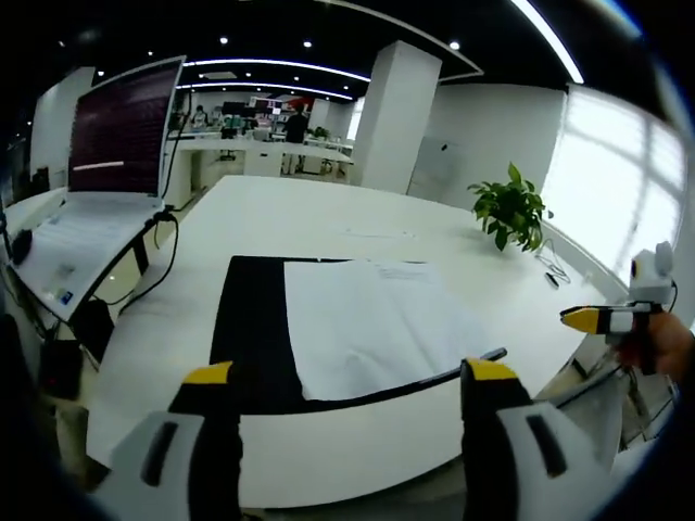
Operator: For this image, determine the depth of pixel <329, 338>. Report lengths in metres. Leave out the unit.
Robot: 0.31
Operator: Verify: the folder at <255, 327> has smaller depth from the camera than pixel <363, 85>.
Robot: yes
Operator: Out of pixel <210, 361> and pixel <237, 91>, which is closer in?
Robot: pixel <210, 361>
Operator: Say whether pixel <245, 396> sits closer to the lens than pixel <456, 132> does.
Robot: yes
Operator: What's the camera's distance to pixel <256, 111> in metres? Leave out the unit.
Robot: 3.83
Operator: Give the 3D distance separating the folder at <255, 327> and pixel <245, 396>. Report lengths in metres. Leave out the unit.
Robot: 0.11
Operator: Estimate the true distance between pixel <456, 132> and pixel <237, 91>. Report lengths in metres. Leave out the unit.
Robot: 6.26
